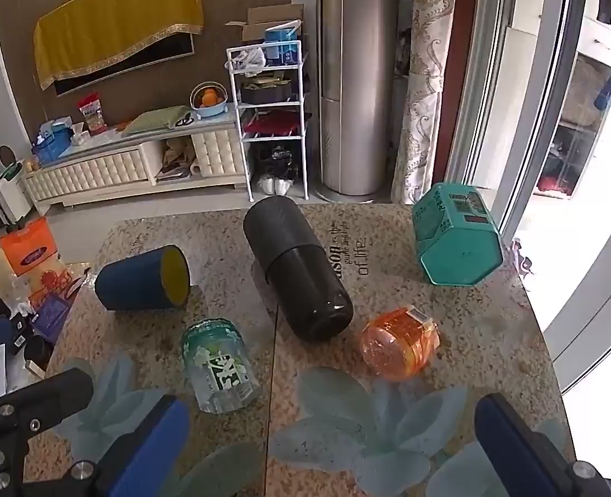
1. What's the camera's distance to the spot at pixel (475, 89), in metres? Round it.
1.27
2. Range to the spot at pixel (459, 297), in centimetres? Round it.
39
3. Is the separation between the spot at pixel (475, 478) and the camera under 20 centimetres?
no
